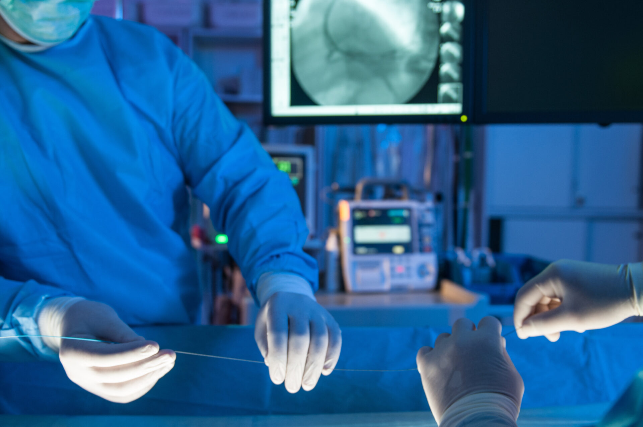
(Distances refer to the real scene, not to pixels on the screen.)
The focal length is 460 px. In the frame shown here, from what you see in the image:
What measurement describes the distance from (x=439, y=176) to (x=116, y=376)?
2660 mm

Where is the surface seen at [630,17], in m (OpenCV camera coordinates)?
(0.70, -0.44, 1.04)

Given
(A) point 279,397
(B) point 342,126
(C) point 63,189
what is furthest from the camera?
(B) point 342,126

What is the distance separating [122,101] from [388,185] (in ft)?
5.35

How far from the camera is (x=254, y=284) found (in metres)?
0.84

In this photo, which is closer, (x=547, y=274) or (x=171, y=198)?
(x=547, y=274)

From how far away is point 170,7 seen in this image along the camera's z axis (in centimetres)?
275

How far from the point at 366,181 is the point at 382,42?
0.92m

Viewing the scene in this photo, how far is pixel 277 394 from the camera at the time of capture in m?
0.66

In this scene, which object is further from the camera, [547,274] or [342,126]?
[342,126]

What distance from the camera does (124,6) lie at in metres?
2.90

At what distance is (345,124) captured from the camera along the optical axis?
3.95 ft

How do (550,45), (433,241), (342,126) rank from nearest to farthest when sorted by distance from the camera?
1. (550,45)
2. (433,241)
3. (342,126)

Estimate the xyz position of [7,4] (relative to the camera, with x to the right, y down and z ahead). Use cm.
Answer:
(-51, -34, 75)

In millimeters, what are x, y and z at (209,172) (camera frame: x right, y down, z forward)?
(-221, -80, 902)

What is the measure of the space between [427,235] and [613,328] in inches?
46.5

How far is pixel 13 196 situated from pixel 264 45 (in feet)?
2.26

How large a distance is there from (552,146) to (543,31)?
2338 millimetres

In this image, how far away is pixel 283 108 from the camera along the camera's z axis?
3.98ft

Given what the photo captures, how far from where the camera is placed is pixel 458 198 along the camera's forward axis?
9.66 ft

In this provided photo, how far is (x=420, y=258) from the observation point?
77.0 inches

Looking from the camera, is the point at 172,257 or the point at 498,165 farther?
the point at 498,165

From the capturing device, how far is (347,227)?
6.41 feet
